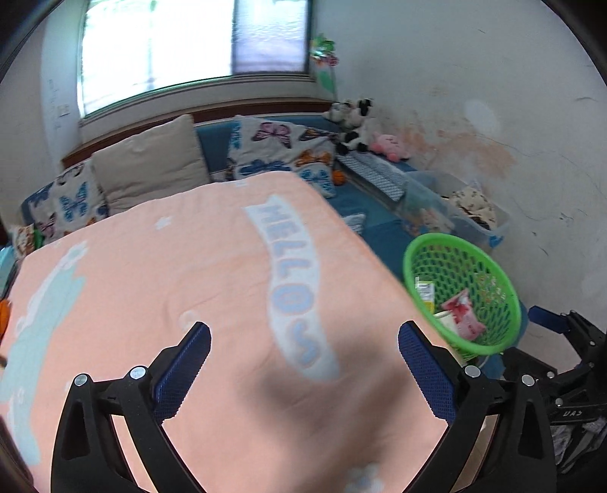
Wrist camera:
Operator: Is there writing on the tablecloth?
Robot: Yes, it says "HELLO".
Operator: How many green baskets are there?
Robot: There is one green basket.
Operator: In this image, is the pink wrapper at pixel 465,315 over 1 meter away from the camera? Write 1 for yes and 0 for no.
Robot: 0
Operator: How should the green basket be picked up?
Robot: Grip its rim and keep it level.
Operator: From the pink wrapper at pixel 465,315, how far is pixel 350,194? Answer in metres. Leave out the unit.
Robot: 0.908
